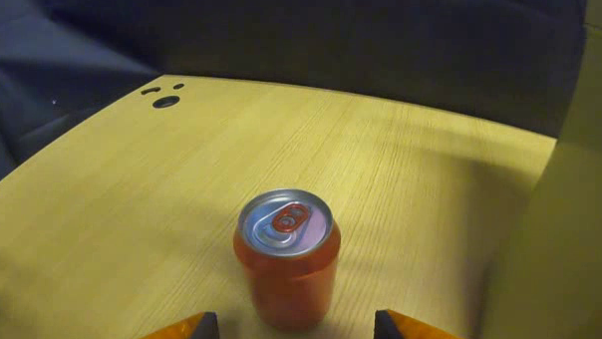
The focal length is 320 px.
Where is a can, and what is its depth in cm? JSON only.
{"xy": [287, 258], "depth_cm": 16.3}
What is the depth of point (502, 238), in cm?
28.3
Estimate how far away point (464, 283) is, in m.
0.25
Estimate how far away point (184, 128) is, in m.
0.48
